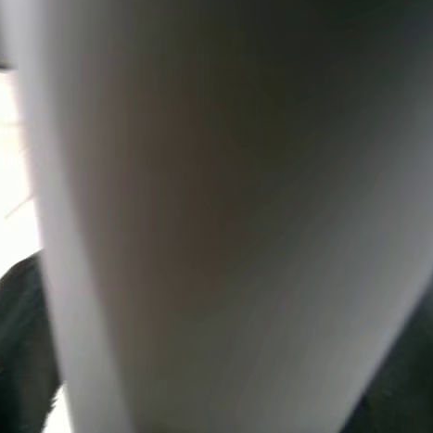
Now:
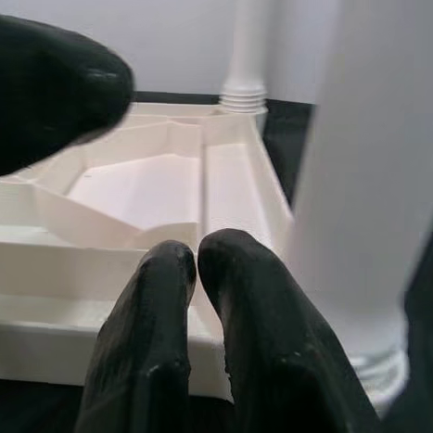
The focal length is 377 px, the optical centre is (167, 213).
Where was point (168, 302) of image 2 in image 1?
on the gripper
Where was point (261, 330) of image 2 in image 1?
on the gripper
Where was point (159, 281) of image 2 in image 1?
on the gripper
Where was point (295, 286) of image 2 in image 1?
on the gripper
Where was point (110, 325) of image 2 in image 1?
on the gripper
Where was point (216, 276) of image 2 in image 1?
on the gripper
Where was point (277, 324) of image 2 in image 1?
on the gripper
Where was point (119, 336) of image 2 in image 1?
on the gripper
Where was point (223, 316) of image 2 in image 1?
on the gripper
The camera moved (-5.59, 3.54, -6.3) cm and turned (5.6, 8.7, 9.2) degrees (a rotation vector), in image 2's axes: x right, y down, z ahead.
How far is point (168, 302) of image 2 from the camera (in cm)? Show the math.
In image 1: it moves with the camera, so can't triangulate
Estimated depth ≈ 6.6 cm
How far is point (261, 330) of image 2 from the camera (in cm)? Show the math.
In image 1: it moves with the camera, so can't triangulate
Estimated depth ≈ 6.2 cm
